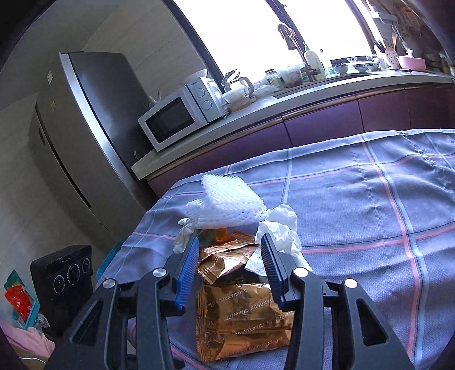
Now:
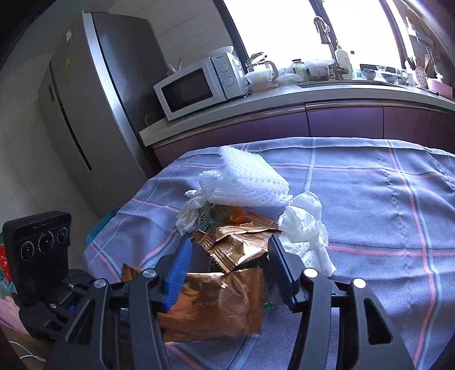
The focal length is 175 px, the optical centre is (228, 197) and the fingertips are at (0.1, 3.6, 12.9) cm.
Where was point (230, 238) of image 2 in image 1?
[213, 256]
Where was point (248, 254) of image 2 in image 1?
[228, 268]
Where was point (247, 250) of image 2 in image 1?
[227, 265]
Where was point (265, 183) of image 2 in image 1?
[241, 205]
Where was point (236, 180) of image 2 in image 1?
[215, 206]
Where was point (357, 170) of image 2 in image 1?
[332, 172]
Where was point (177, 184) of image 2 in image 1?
[172, 214]
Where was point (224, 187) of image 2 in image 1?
[206, 214]
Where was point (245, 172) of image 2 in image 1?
[221, 198]
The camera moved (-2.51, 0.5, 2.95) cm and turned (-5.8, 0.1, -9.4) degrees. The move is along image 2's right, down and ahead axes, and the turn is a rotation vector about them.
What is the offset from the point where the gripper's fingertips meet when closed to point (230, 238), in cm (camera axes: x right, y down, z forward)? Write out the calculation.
Match in image 1: (213, 256)
Lens distortion: small
With the camera's turn undone = (213, 256) rotated by (5.8, -0.1, 9.4) degrees = (205, 234)
Shift in x = 205 - 230 = -25 px
Pixels from centre = 205 - 228 = -23 px
Depth = (focal length * move right - pixels from centre * move ahead) / shift = (175 * (-2.51) - (-23) * 2.95) / (-25) = (-439.25 - (-67.85)) / (-25) = -371.4 / (-25) = 14.9 cm
Right of the camera = (x - centre x) * depth / focal length = (230 - 228) * 14.9 / 175 = 0.2 cm
Down from the camera = (y - centre y) * depth / focal length = (238 - 197) * 14.9 / 175 = 3.5 cm
Offset = (right, down, depth) - fingertips = (0.2, 3.5, 14.9) - (0.1, 3.6, 12.9) = (0.1, -0.1, 2.0) cm
Between the fingers? no
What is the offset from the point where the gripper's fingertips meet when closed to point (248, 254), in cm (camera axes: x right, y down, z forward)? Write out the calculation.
Match in image 1: (228, 268)
Lens distortion: too large to triangulate
Depth ≈ 12.6 cm
Right of the camera ≈ 1.5 cm
Down from the camera ≈ 4.3 cm
Offset = (right, down, depth) - fingertips = (1.5, 4.3, 12.6) - (0.1, 3.6, 12.9) = (1.4, 0.7, -0.3) cm
Between the fingers? yes
